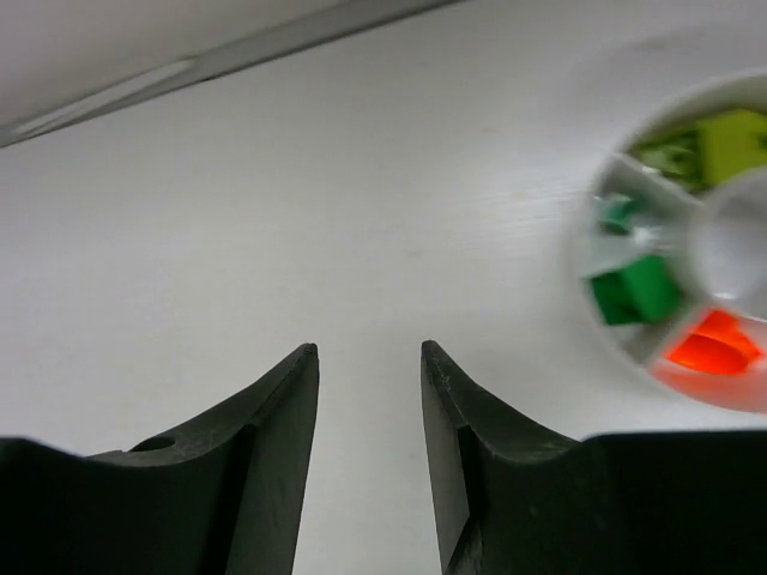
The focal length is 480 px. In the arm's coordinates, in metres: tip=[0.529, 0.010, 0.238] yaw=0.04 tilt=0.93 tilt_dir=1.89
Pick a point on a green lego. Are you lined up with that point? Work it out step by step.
Green lego: at (638, 292)
Spot straight below the gripper: (478, 319)
Error right in the picture ~ 0.093 m
Error up in the picture ~ 0.017 m
Picture right, in the arm's axes = (cos(yaw), sin(yaw)) = (cos(0.04), sin(0.04)) = (0.999, 0.040)
Picture up, in the arm's axes = (-sin(yaw), cos(yaw)) = (-0.040, 0.999)
Move = error right * picture right + error up * picture up = 0.093 * (0.999, 0.040) + 0.017 * (-0.040, 0.999) = (0.092, 0.021) m
New position = tip + move = (0.529, 0.010) + (0.092, 0.021) = (0.621, 0.031) m
Length of the move = sqrt(0.092**2 + 0.021**2) = 0.094 m
Lined up (within 0.02 m)? 0.094 >= 0.02, so no
